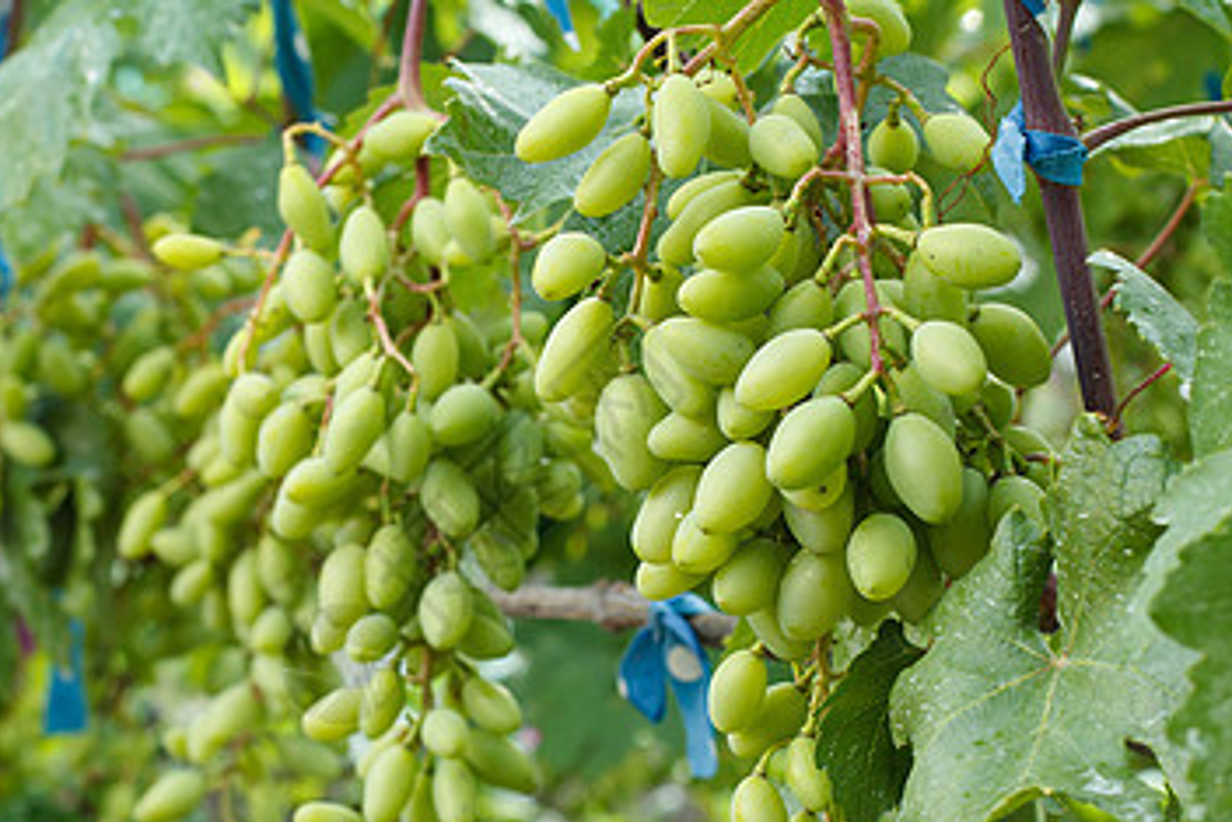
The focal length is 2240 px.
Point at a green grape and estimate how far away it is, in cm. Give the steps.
Pixel: (628, 431)
Edge pixels: (624, 376), (631, 491)
Span in the image = √((631 − 624)² + (491 − 376)²) = 115 px
Real span ≈ 2.3 cm
Depth = focal length × real span / span in the image = 2240 × 2.3 / 115 = 44.8 cm
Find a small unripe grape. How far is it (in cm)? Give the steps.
Pixel: (922, 466)
Edge pixels: (901, 417), (946, 519)
Span in the image = √((946 − 901)² + (519 − 417)²) = 111 px
Real span ≈ 2.0 cm
Depth = focal length × real span / span in the image = 2240 × 2.0 / 111 = 40.4 cm
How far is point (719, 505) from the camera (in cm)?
41.9
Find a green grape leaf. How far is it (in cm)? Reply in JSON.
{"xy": [1034, 680], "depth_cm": 42.0}
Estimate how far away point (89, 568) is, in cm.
77.6
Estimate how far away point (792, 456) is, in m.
0.404
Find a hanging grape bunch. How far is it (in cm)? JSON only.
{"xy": [372, 508], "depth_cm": 58.1}
